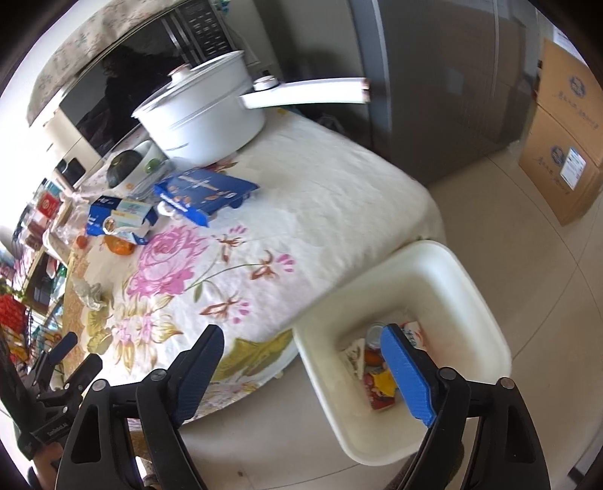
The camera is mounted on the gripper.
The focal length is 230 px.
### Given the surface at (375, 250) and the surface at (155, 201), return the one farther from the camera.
the surface at (155, 201)

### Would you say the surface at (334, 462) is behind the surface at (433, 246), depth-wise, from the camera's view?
yes

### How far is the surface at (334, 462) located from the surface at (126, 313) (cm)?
50.9 centimeters

